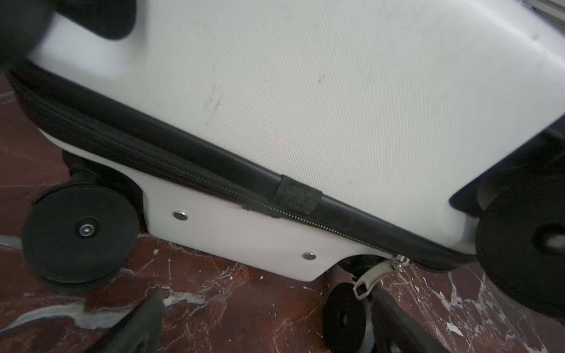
**Question:** Of the spot at (399, 125) and the spot at (79, 236), which lies nearer to the camera?
**Answer:** The spot at (399, 125)

**Question:** Which has the larger distance to the camera, the spot at (284, 54) or the spot at (21, 326)?
**Answer:** The spot at (21, 326)

**Question:** Tell me how far into the scene the spot at (58, 24) sits, measured from the camera. Answer in cm.
**Answer:** 8.2 centimeters

**Question:** From the spot at (58, 24), how far is the spot at (80, 34)? Answer in cm.
**Answer:** 0.8 centimeters

